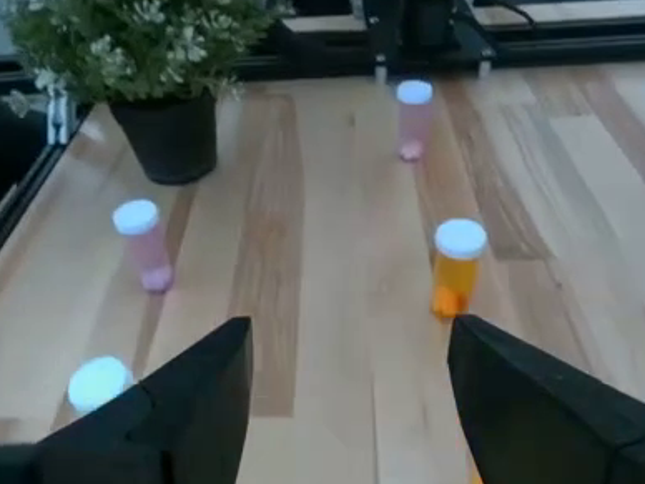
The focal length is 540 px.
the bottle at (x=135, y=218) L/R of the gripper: Left.
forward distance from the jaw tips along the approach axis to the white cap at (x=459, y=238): 18 centimetres.
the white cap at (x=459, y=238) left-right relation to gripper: Right.
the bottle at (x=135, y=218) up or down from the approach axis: Down.
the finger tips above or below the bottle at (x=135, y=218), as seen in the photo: Below.
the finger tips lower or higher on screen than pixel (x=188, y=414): Higher.
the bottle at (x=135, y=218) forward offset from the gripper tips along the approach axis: 22 centimetres.
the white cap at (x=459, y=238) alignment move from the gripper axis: 7 centimetres right, 4 centimetres down.
